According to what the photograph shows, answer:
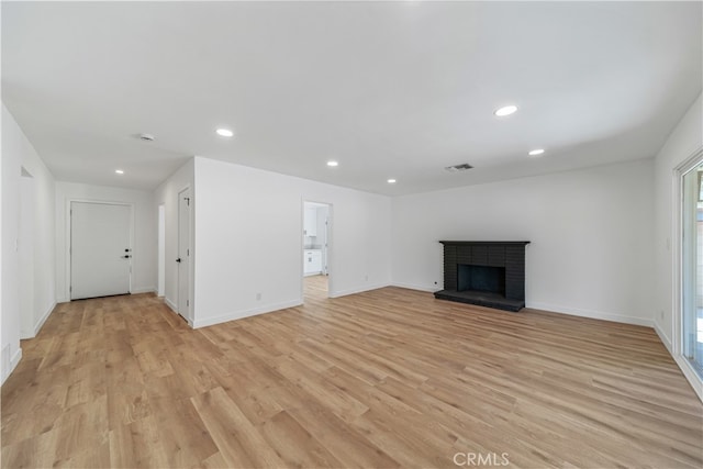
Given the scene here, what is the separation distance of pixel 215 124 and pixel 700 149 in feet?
14.0

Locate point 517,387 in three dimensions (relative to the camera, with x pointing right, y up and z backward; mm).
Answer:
(1434, -1316, -2266)

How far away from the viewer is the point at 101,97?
6.91 feet

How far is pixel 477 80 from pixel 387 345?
279 centimetres

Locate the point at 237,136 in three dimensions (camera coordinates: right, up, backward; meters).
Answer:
(-1.28, 1.10, -2.96)

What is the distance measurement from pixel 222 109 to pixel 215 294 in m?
2.71

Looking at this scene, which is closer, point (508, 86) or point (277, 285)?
point (508, 86)

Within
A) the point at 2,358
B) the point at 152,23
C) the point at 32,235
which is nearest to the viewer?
the point at 152,23

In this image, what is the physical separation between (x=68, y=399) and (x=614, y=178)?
23.1ft

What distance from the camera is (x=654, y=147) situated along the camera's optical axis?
334 centimetres

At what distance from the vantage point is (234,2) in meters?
1.26

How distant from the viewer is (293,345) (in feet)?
10.4

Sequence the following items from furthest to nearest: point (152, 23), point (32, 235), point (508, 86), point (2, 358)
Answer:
1. point (32, 235)
2. point (2, 358)
3. point (508, 86)
4. point (152, 23)

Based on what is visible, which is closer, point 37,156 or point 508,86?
point 508,86

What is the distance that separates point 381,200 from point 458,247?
233cm

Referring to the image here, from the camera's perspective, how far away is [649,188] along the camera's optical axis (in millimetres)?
3855

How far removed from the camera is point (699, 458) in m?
1.53

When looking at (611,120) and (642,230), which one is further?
(642,230)

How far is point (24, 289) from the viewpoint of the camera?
11.0ft

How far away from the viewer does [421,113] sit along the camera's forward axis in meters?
2.39

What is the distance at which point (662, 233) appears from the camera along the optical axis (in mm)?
3229

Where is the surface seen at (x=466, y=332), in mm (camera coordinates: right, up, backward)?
(1563, -1331, -3578)

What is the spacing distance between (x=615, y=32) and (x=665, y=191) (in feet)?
9.53
